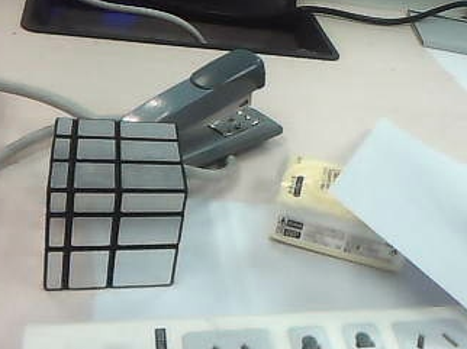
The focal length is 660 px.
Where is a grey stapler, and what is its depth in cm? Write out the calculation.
Position in the image: (213, 116)
Edges: (187, 80), (226, 156)
Span in pixels = sqrt((226 - 187)**2 + (156 - 80)**2) = 85 px
Physical span ~ 5.4 cm
Depth = focal length * physical span / span in pixels = 660 * 5.4 / 85 = 41.9 cm
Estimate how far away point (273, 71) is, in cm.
54.5
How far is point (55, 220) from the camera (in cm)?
28.0
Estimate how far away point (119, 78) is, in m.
0.476
